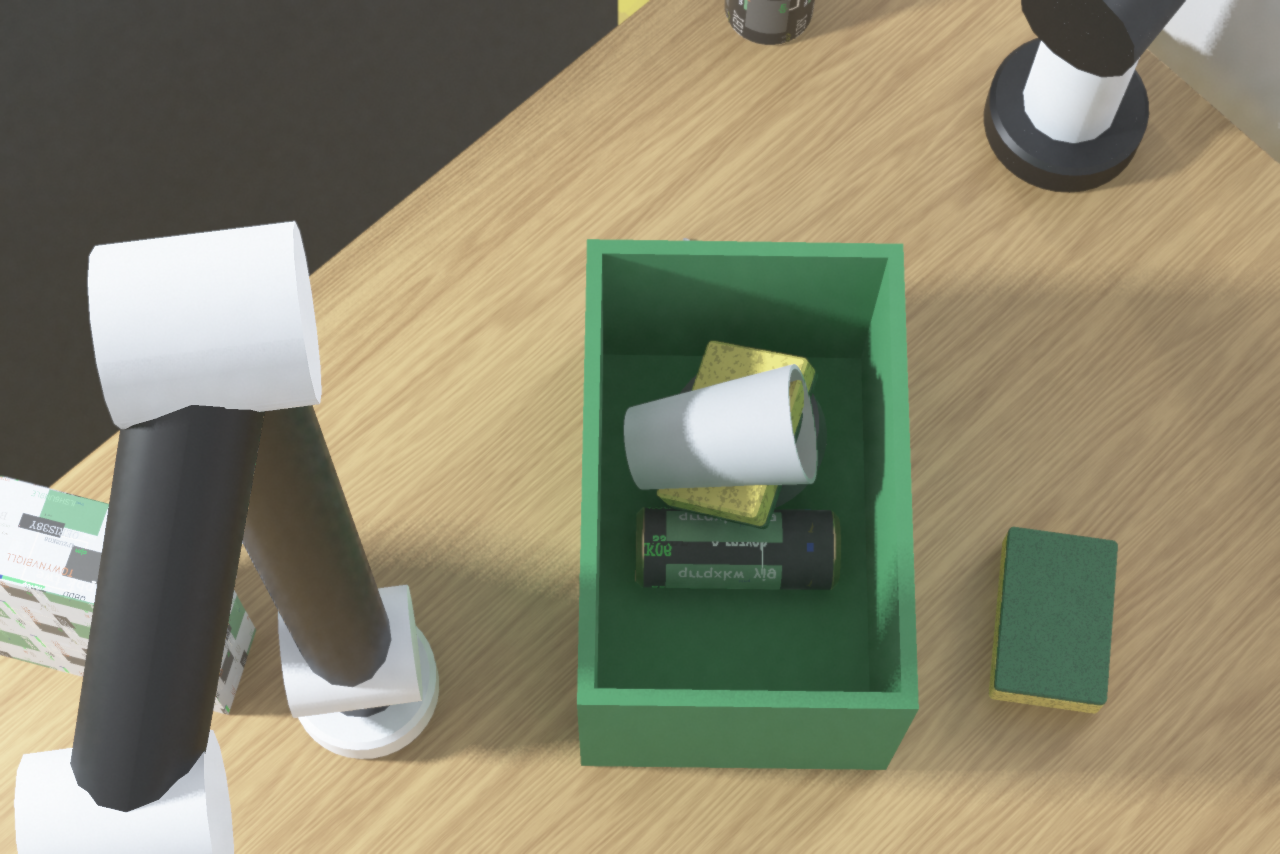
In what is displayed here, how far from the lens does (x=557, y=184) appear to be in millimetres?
1631

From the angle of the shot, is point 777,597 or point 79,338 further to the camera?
point 79,338

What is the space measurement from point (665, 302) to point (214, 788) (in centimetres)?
60.3

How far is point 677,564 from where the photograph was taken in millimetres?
1480

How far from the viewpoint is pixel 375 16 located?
2.065 m

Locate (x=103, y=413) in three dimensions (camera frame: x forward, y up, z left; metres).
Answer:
(2.254, 0.013, 0.534)

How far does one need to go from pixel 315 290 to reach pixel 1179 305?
2.005 ft

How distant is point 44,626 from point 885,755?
530mm

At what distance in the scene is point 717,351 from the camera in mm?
1481

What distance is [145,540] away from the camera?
0.909 m

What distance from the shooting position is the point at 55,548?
1.296 m

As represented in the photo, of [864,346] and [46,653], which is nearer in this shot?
[46,653]

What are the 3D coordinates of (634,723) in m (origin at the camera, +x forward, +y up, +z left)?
(1.367, -0.179, 0.003)

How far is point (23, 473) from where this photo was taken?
2.221 m

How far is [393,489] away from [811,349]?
0.304m

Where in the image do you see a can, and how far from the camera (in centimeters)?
[738, 551], 147.9 centimeters

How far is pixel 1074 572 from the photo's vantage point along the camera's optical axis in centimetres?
150.3
